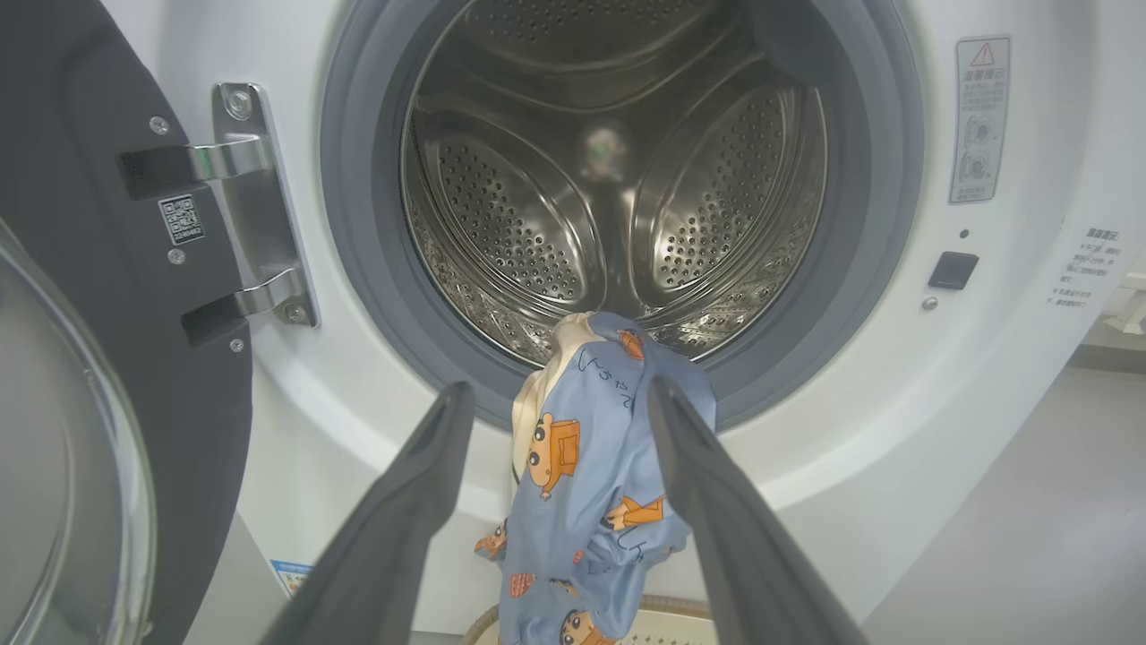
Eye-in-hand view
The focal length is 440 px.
How long is the warning label, in centimetres? Round it.
~8cm
i need the depth for the washing machine door
Use centimetres. Round it.
~22cm
